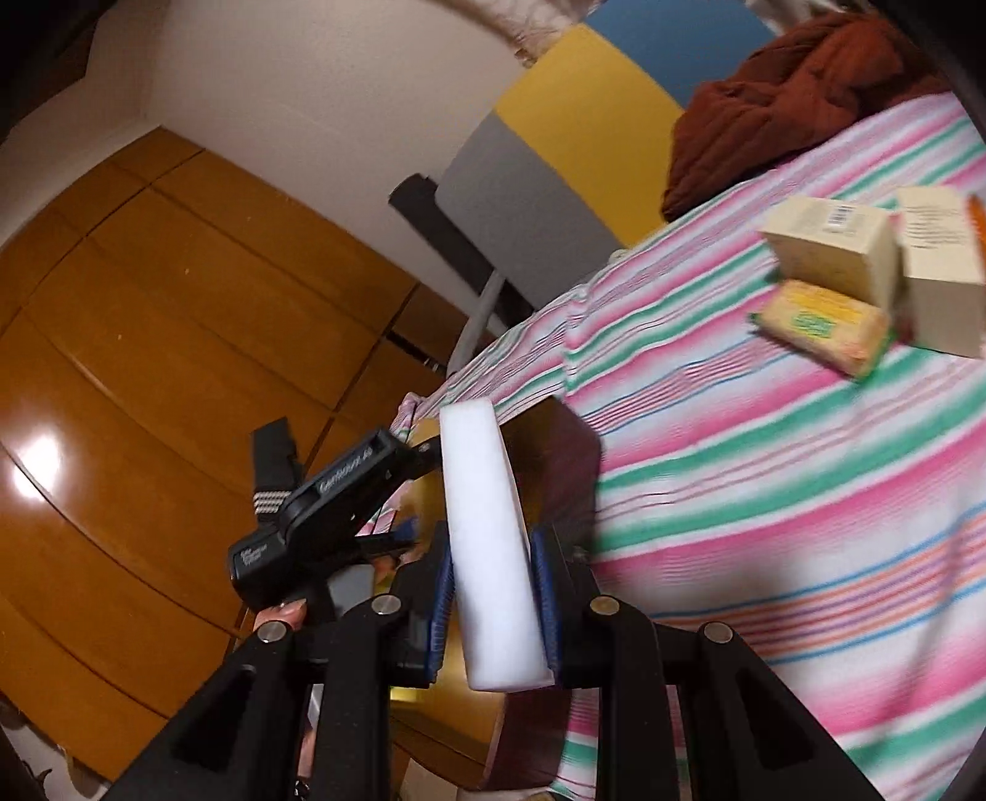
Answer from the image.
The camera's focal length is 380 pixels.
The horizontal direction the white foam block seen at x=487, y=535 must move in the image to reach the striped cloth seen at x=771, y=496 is right.
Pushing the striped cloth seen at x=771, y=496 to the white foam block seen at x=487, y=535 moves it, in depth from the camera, closer
